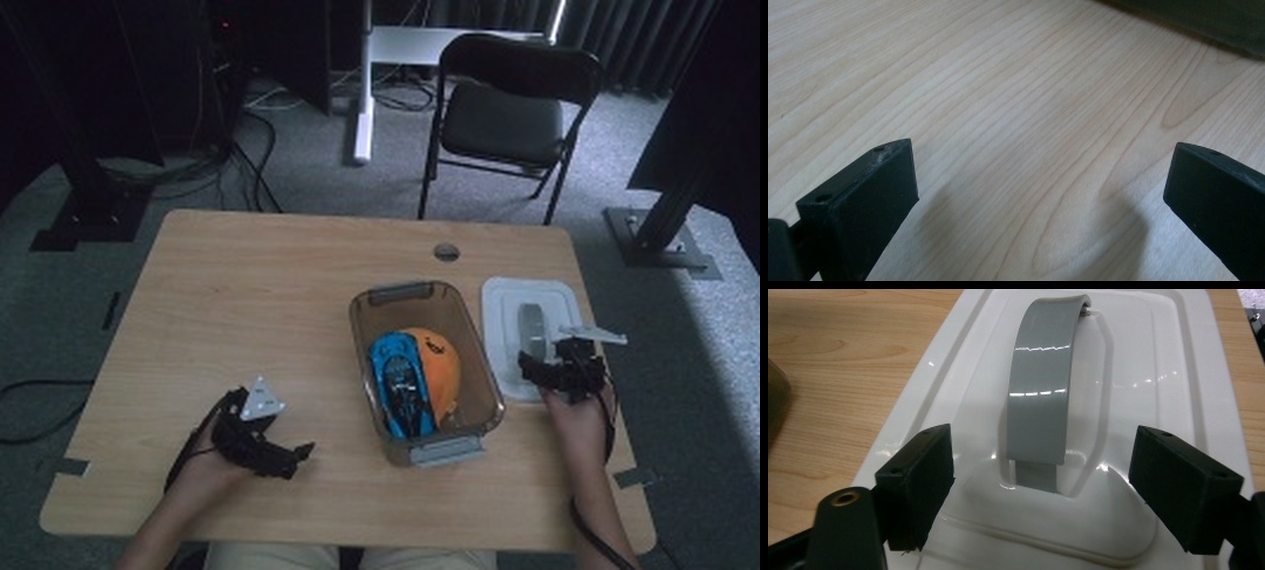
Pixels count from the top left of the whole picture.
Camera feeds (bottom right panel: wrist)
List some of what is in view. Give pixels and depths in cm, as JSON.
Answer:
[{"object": "grey handle", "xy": [1044, 400], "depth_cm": 10.1}]

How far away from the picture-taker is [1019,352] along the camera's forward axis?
0.355 feet

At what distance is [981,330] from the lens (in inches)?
7.14

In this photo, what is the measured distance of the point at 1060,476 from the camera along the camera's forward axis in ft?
0.405

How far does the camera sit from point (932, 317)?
0.634 ft

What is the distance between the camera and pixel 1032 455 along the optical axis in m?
0.104

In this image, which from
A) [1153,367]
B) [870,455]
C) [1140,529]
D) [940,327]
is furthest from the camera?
[940,327]

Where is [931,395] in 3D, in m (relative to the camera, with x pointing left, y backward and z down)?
(0.051, -0.152, -0.020)

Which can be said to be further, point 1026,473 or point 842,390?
point 842,390

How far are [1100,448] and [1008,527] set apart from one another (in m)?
0.060

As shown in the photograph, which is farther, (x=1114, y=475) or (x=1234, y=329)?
(x=1234, y=329)

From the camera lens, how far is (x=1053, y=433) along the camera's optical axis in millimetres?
101

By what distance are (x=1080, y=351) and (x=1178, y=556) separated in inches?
4.79

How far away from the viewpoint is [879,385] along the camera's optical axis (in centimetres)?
16.2

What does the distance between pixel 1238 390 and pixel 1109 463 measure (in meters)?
0.089

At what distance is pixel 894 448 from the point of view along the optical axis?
133 millimetres

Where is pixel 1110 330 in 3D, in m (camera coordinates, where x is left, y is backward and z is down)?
(-0.064, -0.172, -0.067)

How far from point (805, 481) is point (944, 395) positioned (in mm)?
85
